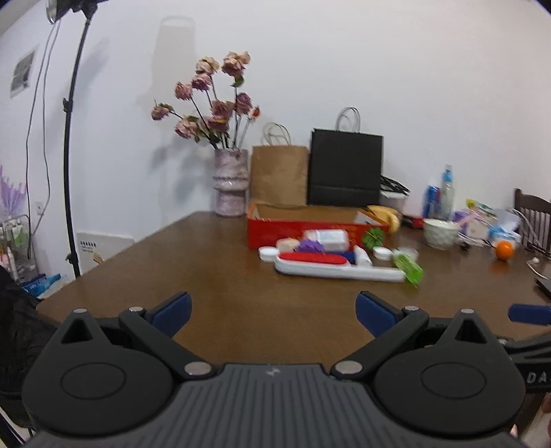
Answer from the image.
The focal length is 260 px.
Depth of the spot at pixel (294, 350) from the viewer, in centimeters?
25.2 cm.

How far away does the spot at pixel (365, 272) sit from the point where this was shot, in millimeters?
The spot at pixel (365, 272) sits about 426 mm away.

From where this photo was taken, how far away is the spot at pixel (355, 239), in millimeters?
Somewhere near 565 mm.

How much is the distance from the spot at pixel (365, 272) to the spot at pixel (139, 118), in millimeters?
About 1089 mm.

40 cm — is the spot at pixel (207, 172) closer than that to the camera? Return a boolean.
False

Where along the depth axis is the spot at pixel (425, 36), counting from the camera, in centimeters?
Approximately 77.3 cm.

